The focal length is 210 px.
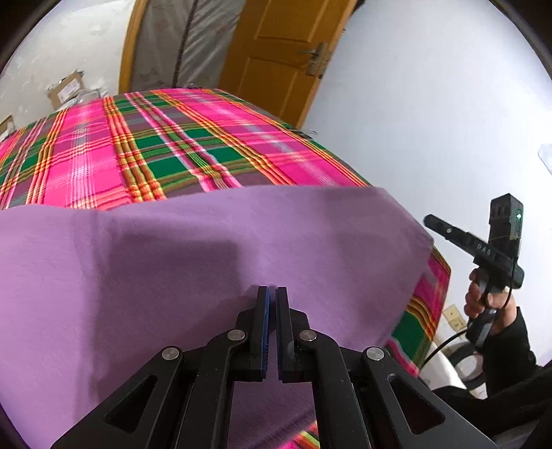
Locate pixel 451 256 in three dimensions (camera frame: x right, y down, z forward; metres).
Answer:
(0.827, 0.089, 0.743)

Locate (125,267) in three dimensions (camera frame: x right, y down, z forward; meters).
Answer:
(-0.087, 0.017, 0.101)

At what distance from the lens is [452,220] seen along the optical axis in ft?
2.359

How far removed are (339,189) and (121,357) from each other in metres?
0.256

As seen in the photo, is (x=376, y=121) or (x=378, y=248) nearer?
(x=378, y=248)

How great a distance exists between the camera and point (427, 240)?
0.263m

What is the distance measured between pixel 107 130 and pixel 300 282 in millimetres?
349

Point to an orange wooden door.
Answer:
[276,52]

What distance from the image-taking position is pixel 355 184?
0.990ft

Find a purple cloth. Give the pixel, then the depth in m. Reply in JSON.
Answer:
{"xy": [173, 269], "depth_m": 0.114}

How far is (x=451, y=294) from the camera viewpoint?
0.755 metres

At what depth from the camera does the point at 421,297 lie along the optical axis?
179 mm

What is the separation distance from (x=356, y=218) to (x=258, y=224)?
0.117 meters

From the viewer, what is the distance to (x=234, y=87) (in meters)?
1.244

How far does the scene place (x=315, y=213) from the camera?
0.193 metres

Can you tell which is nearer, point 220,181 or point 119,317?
point 119,317

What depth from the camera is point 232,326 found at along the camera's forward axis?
0.108 metres

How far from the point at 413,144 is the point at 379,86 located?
34.0 cm

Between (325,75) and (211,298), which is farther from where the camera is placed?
(325,75)
